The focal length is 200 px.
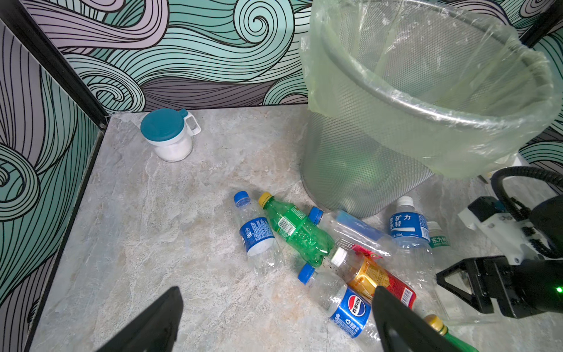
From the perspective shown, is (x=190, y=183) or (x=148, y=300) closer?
(x=148, y=300)

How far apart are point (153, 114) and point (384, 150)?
0.445m

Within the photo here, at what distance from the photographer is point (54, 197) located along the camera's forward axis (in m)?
0.406

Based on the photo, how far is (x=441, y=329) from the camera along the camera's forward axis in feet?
0.988

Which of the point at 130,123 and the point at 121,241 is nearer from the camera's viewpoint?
the point at 121,241

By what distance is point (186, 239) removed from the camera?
15.09 inches

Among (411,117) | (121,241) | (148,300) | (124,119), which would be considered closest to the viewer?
(411,117)

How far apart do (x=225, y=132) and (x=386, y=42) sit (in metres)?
0.386

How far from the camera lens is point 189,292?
341mm

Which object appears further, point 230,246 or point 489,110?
point 230,246

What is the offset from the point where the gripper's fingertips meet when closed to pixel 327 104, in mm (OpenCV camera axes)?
(64, -140, 155)

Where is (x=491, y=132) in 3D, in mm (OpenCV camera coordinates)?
(192, -41, 177)

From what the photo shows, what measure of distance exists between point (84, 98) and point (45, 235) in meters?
0.303

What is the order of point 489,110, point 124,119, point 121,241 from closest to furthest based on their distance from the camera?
point 489,110 < point 121,241 < point 124,119

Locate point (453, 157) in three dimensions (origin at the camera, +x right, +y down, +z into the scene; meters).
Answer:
(0.190, -0.024, 0.213)

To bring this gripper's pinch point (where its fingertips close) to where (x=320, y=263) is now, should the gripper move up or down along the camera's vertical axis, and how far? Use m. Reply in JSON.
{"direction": "down", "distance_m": 0.084}

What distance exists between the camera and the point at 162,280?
346 mm

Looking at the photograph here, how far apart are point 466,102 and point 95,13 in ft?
2.211

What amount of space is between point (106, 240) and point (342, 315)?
0.436 meters

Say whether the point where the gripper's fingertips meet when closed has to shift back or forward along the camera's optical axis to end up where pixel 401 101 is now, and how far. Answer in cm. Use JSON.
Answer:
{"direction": "forward", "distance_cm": 8.4}

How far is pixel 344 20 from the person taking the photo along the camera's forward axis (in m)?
0.295

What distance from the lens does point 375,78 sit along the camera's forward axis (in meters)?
0.186

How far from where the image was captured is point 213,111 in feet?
1.814

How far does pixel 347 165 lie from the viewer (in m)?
0.299

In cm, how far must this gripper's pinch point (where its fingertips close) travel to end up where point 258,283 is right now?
28.9

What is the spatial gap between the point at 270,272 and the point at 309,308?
0.090 meters

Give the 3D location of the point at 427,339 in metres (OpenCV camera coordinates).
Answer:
(0.048, 0.047, 0.063)
